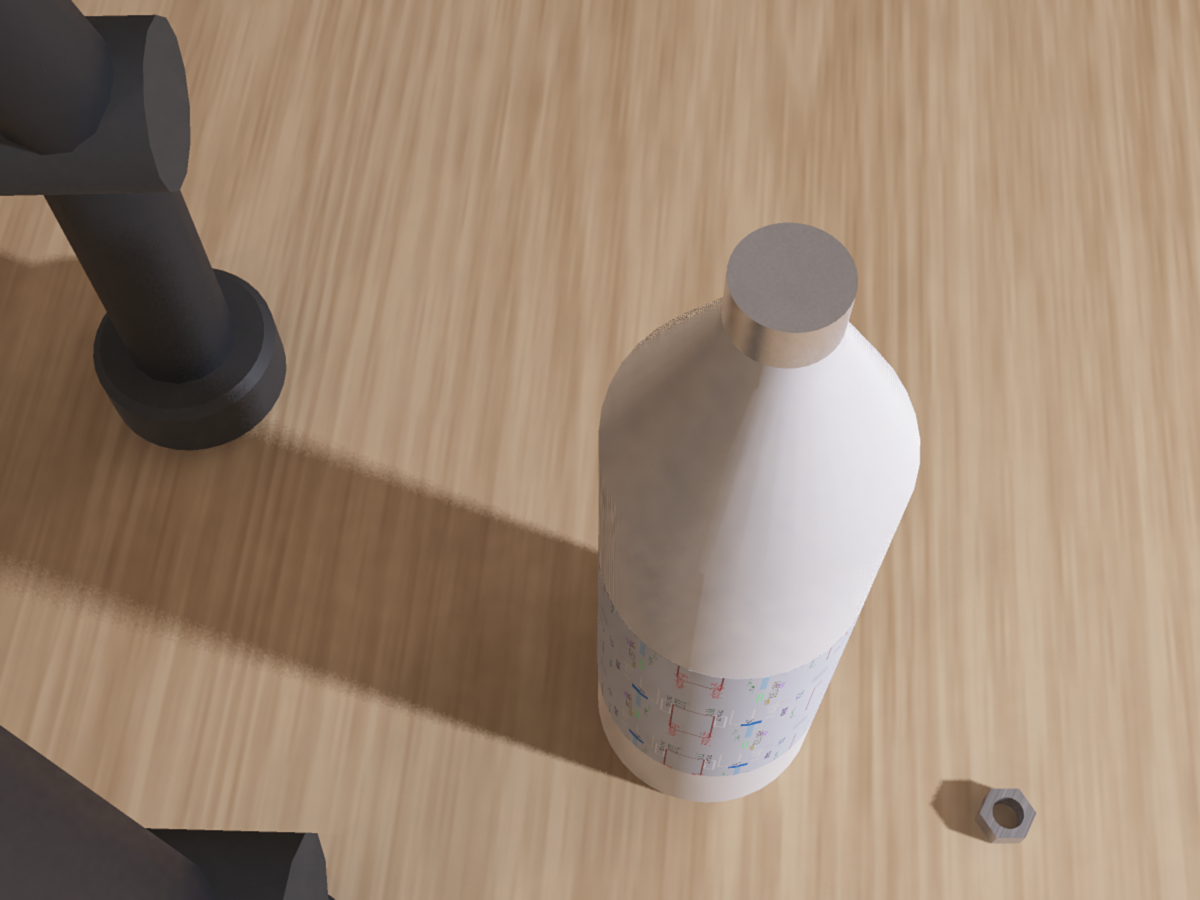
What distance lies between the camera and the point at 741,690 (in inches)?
18.56

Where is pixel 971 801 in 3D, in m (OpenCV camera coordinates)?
(0.148, 0.140, 0.600)

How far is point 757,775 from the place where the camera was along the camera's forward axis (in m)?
0.577

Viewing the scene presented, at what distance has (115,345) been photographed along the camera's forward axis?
65.4 cm

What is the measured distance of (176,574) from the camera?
2.112 ft

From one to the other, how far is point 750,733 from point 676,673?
0.197ft

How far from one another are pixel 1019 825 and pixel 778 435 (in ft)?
0.966

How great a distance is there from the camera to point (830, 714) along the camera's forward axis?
61.6cm

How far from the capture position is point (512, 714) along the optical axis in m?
0.616

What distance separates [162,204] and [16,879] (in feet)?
1.157

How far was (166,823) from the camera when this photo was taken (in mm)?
596

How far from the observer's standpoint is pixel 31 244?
72.0 cm

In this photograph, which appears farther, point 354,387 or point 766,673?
point 354,387

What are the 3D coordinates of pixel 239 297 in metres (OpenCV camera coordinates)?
(-0.159, -0.067, 0.666)

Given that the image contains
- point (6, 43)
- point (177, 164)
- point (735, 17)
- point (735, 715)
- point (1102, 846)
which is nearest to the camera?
point (6, 43)

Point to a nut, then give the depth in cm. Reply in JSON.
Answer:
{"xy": [1013, 802], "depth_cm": 59.4}

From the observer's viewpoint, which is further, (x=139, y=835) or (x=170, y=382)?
(x=170, y=382)

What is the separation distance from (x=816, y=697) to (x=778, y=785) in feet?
0.309
